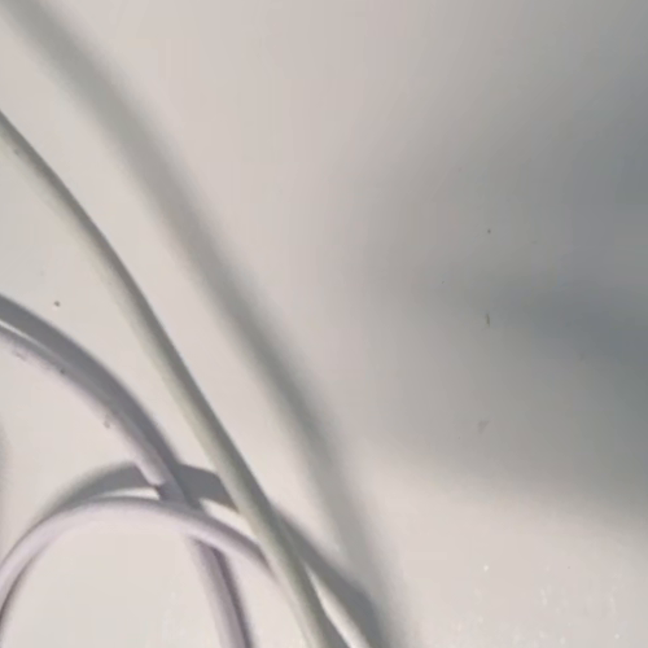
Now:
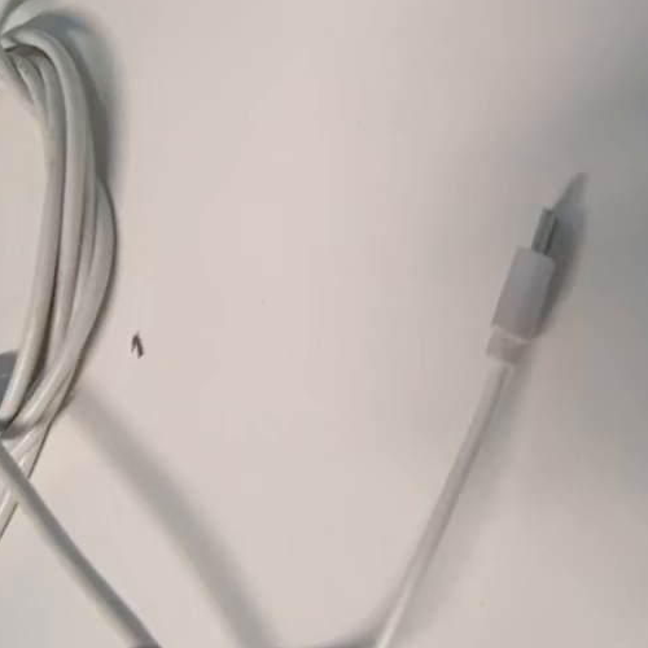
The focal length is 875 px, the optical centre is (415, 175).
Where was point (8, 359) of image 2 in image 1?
out of view
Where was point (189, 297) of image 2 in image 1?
out of view
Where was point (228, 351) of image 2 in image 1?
out of view
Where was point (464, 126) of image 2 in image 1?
out of view
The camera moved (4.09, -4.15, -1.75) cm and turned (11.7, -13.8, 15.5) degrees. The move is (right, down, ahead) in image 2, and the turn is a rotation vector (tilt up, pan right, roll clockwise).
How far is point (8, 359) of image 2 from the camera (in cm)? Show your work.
In image 1: out of view, so can't triangulate
Estimated depth ~ 27.2 cm
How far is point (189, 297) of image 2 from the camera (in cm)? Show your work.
In image 1: out of view, so can't triangulate
Estimated depth ~ 22.1 cm
